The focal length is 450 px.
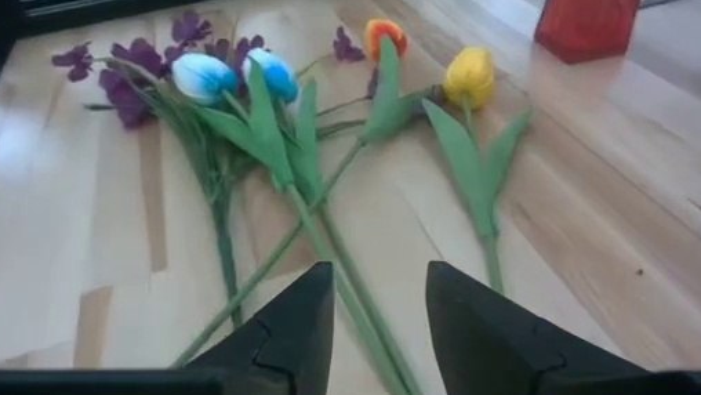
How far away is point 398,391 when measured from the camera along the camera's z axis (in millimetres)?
175

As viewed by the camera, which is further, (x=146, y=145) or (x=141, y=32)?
(x=141, y=32)

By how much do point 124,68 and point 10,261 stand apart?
15.1 cm

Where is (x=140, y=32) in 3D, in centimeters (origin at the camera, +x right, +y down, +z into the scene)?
(-21.5, -16.9, 45.0)

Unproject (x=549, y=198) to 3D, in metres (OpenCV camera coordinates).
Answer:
(0.109, 0.000, 0.248)

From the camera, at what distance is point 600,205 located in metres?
0.241

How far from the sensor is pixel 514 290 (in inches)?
8.16

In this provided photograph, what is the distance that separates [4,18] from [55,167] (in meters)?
0.265

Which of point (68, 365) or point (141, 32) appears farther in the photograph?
point (141, 32)

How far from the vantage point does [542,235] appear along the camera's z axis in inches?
9.02

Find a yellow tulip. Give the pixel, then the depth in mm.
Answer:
[468,78], 294 mm

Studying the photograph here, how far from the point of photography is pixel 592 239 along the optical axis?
0.226 metres

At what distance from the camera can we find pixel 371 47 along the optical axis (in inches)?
14.04

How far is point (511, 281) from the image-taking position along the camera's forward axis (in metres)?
0.211

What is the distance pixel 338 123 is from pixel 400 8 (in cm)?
20.2

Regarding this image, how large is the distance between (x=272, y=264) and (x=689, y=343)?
0.184 meters

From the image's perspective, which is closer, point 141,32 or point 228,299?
point 228,299

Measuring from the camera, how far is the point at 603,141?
0.280 m
